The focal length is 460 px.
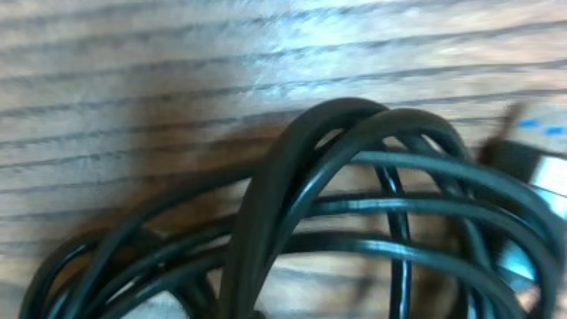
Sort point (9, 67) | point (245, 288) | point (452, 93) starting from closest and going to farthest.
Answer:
point (245, 288)
point (9, 67)
point (452, 93)

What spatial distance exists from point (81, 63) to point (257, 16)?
45mm

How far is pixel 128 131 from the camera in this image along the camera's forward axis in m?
0.114

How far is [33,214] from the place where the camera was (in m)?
0.112

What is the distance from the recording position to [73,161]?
0.369ft

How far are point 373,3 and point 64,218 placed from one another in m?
0.096

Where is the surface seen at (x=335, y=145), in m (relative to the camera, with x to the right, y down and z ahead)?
(0.010, -0.003, 0.096)

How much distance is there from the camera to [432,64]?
0.411ft

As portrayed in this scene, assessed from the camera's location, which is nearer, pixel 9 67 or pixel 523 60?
pixel 9 67

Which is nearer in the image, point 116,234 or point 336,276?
point 116,234

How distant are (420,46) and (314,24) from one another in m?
0.029

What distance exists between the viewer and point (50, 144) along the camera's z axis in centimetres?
11.1

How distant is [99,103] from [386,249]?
0.260ft

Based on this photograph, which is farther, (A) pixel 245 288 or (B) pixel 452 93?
(B) pixel 452 93

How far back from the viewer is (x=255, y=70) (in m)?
0.117

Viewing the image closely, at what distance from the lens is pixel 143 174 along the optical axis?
4.56 inches

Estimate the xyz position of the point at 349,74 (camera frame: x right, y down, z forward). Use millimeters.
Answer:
(17, -22, 122)

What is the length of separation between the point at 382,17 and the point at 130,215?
8.0cm

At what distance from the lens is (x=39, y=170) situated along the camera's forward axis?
0.364ft

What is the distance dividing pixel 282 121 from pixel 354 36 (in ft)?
0.092

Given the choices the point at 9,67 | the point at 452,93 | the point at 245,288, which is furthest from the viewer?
the point at 452,93

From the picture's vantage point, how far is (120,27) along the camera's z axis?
0.110 metres

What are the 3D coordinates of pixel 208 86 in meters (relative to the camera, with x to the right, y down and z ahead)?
(-0.019, -0.018, 0.116)
